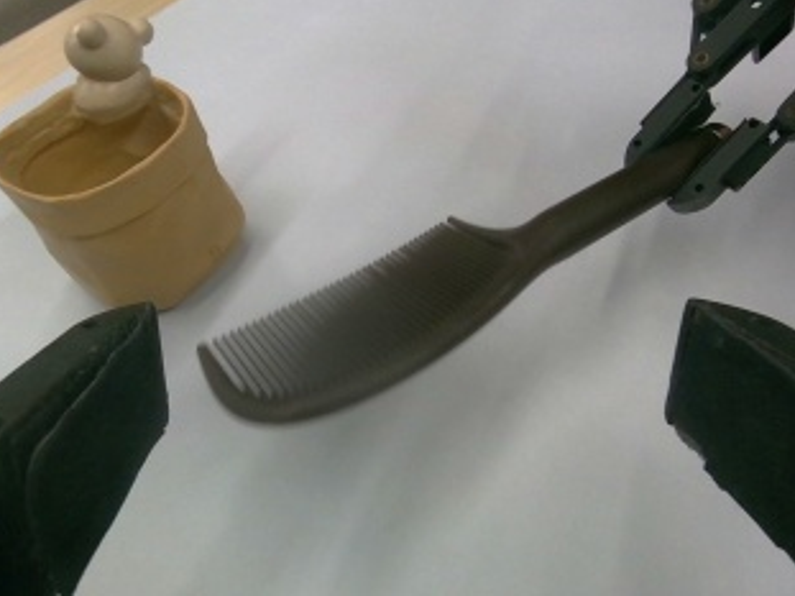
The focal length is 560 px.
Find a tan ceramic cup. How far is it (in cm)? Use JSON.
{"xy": [118, 188], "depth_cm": 19.3}
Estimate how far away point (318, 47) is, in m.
0.377
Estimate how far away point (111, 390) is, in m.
0.075
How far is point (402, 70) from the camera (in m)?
0.361
